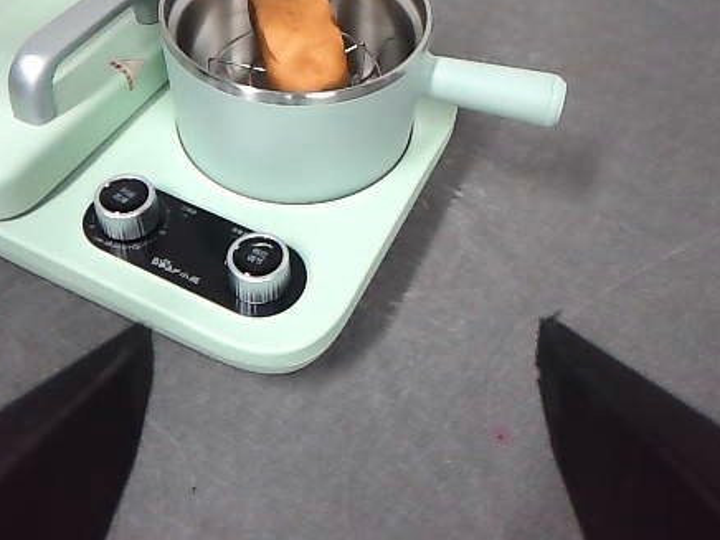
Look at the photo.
- After going 70 cm forward, am I still short of the potato?
[a] No
[b] Yes
- a
- Sideways, where's the potato compared to the fingertips?
[a] right: 2.5 cm
[b] left: 2.5 cm
- b
